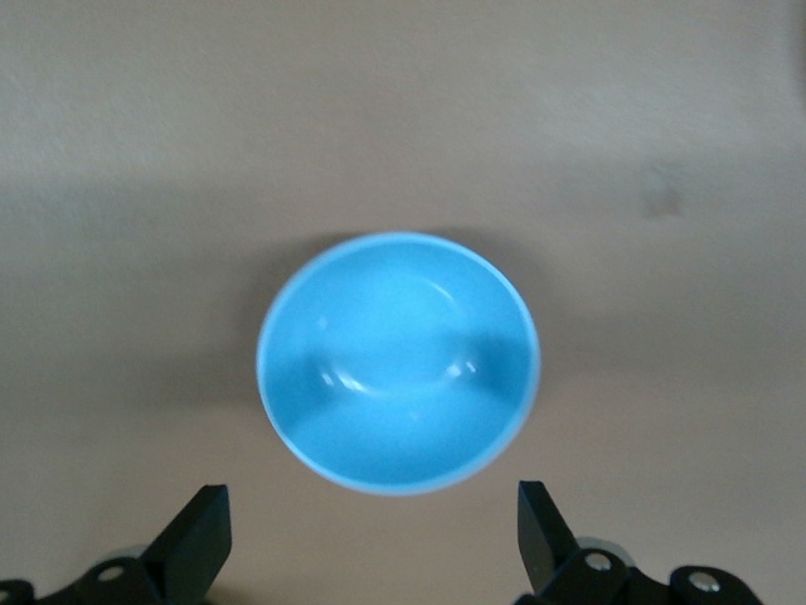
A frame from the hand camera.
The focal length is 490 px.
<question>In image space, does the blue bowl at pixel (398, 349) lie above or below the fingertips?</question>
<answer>Above</answer>
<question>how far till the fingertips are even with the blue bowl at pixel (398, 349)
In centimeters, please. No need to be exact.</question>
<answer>12 cm</answer>
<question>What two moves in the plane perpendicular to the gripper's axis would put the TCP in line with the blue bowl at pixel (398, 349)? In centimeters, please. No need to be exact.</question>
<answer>1 cm to the right and 3 cm up</answer>
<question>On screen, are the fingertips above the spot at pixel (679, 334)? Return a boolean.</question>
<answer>False</answer>
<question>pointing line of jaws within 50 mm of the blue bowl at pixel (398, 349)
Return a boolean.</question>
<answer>True</answer>
